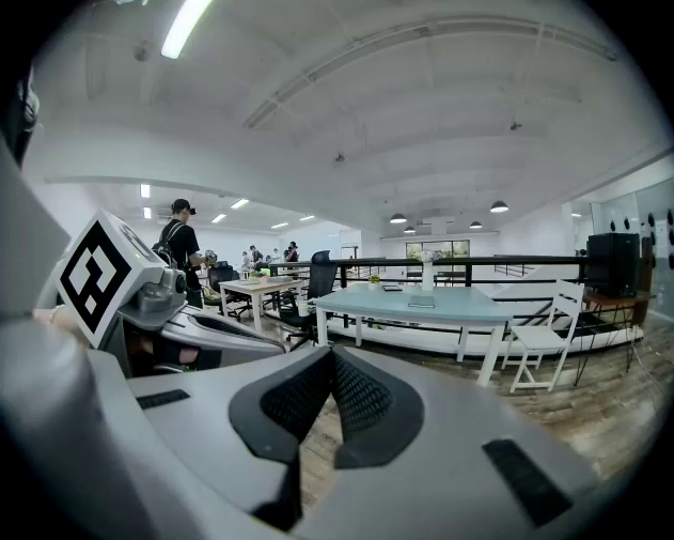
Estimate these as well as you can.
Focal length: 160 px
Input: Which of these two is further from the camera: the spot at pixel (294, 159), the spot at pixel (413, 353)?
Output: the spot at pixel (294, 159)
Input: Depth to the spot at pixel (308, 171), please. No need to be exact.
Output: 11 feet
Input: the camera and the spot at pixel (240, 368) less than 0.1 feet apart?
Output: nope
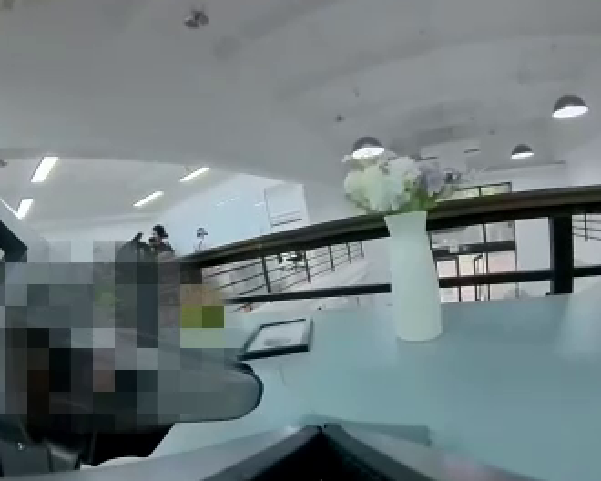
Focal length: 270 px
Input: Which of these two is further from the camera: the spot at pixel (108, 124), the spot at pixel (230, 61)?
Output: the spot at pixel (230, 61)
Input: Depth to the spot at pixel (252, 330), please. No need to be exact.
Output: 2 feet
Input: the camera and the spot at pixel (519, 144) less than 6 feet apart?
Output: nope
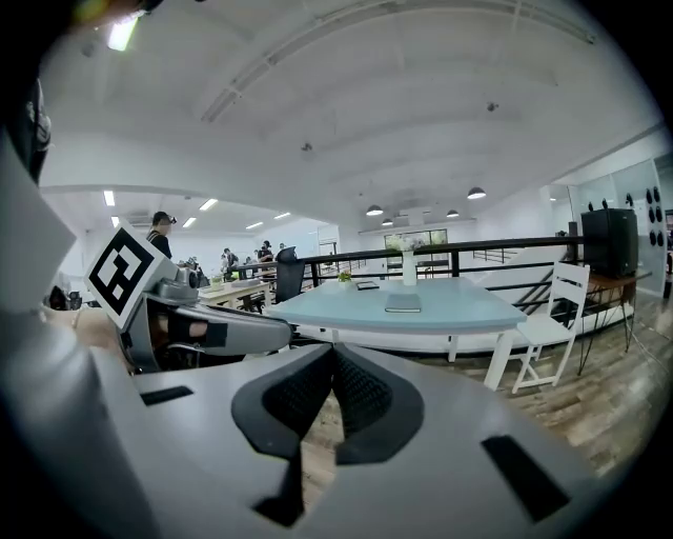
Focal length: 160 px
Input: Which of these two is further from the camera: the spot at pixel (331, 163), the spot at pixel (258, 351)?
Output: the spot at pixel (331, 163)
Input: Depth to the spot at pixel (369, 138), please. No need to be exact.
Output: 10 feet
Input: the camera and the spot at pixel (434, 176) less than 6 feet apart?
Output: nope
